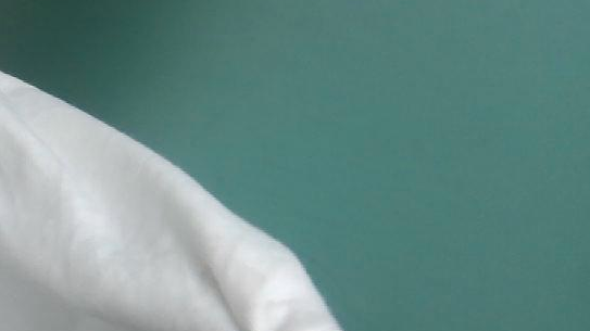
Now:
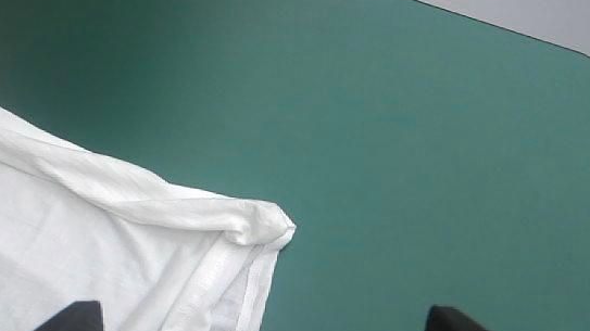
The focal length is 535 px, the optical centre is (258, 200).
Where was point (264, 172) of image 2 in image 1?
[360, 95]
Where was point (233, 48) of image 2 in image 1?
out of view
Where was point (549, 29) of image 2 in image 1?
out of view
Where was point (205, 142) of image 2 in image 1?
[285, 40]
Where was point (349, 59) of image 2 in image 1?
out of view
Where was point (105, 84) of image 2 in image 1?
out of view
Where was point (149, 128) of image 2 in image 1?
[208, 7]
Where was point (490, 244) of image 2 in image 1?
out of view
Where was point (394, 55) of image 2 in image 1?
out of view
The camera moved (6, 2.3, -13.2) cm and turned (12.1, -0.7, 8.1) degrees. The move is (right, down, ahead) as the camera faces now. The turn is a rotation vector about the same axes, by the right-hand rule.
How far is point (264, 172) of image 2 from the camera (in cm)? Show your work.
In image 1: (360, 95)
Lens distortion: small
Corrected for the turn = (360, 95) rotated by (-12.1, 0.7, -8.1) degrees = (357, 195)
Disparity in x = 357 - 264 = 93 px
Pixels from centre = 357 - 258 = 99 px
Depth = (focal length × move right - pixels from centre × move ahead) / disparity = (535 × 6 - 99 × (-13.2)) / 93 = (3210 - (-1306.8)) / 93 = 4516.8 / 93 = 48.6 cm
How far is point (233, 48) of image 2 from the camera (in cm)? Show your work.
In image 1: out of view, so can't triangulate
Estimated depth ≈ 54.2 cm
